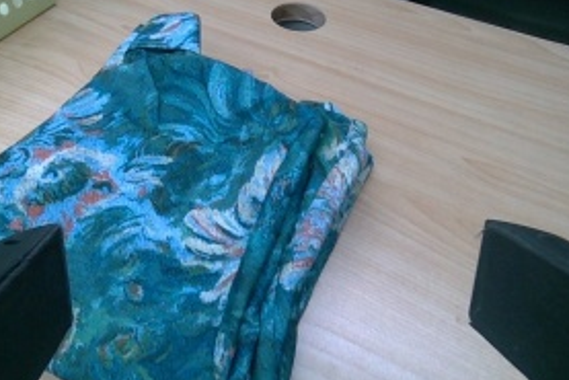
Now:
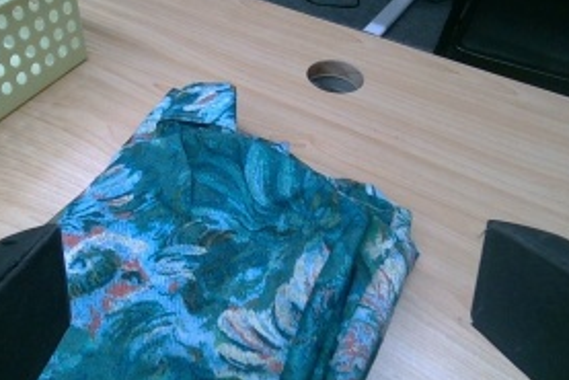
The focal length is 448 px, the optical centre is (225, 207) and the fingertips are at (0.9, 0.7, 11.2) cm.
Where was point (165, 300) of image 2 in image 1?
[134, 205]
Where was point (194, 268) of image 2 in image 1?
[161, 175]
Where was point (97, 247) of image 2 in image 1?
[68, 159]
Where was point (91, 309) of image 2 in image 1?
[64, 214]
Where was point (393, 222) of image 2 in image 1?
[349, 133]
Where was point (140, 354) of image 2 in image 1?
[111, 250]
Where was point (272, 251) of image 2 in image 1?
[235, 159]
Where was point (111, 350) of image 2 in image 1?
[84, 249]
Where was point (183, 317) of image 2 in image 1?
[152, 218]
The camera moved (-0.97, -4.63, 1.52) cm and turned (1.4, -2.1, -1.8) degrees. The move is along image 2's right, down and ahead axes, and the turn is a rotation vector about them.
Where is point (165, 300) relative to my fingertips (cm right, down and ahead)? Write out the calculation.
In image 1: (134, 205)
Lens distortion: small
Corrected for the turn = (134, 205) rotated by (-1.4, 2.1, 1.8) degrees = (151, 213)
Shift in y = 213 - 300 = -87 px
Pixels from centre = 213 - 207 = 6 px
Depth = (focal length × move down - pixels from centre × move ahead) / shift = (448 × (-4.63) - 6 × 1.52) / (-87) = (-2074.24 - 9.12) / (-87) = -2083.36 / (-87) = 23.9 cm
Right of the camera = (x - centre x) × depth / focal length = (165 - 225) × 23.9 / 448 = -3.2 cm
Down from the camera = (y - centre y) × depth / focal length = (300 - 207) × 23.9 / 448 = 5.0 cm
Offset = (right, down, depth) - fingertips = (-3.2, 5.0, 23.9) - (0.9, 0.7, 11.2) = (-4.1, 4.3, 12.7) cm
Would closing now pinch that exact spot? no
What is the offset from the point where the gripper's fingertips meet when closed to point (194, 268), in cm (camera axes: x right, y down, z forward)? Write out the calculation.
In image 1: (161, 175)
Lens distortion: small
Corrected for the turn = (161, 175) rotated by (-1.4, 2.1, 1.8) degrees = (179, 184)
Shift in y = 184 - 268 = -84 px
Pixels from centre = 184 - 207 = -23 px
Depth = (focal length × move down - pixels from centre × move ahead) / shift = (448 × (-4.63) - (-23) × 1.52) / (-84) = (-2074.24 - (-34.96)) / (-84) = -2039.28 / (-84) = 24.3 cm
Right of the camera = (x - centre x) × depth / focal length = (194 - 225) × 24.3 / 448 = -1.7 cm
Down from the camera = (y - centre y) × depth / focal length = (268 - 207) × 24.3 / 448 = 3.3 cm
Offset = (right, down, depth) - fingertips = (-1.7, 3.3, 24.3) - (0.9, 0.7, 11.2) = (-2.6, 2.6, 13.1) cm
Would closing now pinch that exact spot? no
